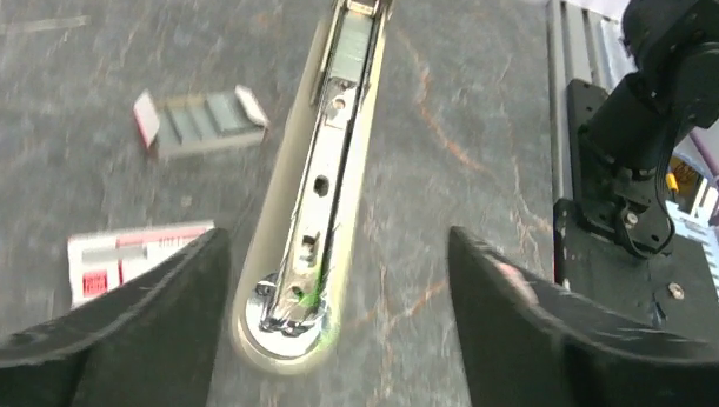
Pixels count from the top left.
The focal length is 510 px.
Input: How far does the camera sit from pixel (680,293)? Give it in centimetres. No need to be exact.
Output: 34
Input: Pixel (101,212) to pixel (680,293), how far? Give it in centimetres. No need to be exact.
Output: 36
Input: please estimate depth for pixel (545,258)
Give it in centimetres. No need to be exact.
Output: 34
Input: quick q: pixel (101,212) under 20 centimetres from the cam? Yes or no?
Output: No.
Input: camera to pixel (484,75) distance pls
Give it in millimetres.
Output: 467
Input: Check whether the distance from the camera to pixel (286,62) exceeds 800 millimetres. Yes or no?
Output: No.
